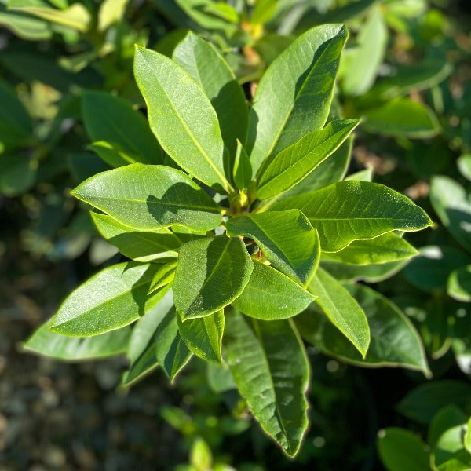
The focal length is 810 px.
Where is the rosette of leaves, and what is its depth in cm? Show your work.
Pixel: (242, 235)
Edges: (261, 426), (299, 37)
Size in the image = √((299 - 261)² + (426 - 37)²) = 391 px
True size ≈ 24.6 cm
Distance = focal length · true size / size in the image = 810 · 24.6 / 391 = 51.0 cm
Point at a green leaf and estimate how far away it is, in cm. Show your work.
Pixel: (355, 212)
Edges: (271, 209), (428, 217)
Size in the image = √((428 - 271)² + (217 - 209)²) = 157 px
True size ≈ 9.3 cm
Distance = focal length · true size / size in the image = 810 · 9.3 / 157 = 48.0 cm
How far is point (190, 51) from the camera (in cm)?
53.3
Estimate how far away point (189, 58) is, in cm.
53.2
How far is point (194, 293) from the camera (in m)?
0.465
